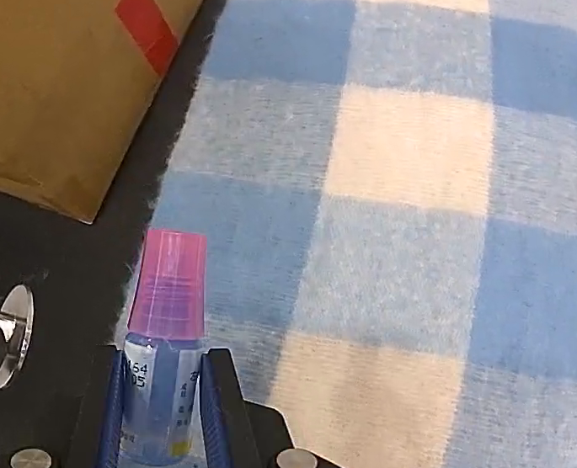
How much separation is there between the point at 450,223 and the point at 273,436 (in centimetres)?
30.7

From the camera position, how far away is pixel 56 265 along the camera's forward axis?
397mm

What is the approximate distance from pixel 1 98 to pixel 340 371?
0.924ft

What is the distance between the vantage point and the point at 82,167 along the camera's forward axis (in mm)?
371

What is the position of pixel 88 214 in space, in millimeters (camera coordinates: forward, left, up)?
(396, 160, 16)

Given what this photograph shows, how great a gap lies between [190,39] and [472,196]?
287 mm

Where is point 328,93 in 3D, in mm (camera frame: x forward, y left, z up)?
(416, -36, 113)

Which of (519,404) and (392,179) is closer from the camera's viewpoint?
(519,404)

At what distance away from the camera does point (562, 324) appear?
0.334m

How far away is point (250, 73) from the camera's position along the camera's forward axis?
1.416 feet

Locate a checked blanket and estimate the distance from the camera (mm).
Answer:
(398, 170), 387 mm

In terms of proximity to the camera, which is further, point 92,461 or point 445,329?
point 445,329

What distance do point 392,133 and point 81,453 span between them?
36.1cm

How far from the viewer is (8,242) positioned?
41.2cm

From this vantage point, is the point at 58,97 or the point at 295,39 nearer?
the point at 58,97

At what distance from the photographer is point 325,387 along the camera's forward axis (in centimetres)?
34.1

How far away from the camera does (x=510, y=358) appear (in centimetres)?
33.2

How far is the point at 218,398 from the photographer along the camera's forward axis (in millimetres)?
98

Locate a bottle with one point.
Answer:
(164, 338)
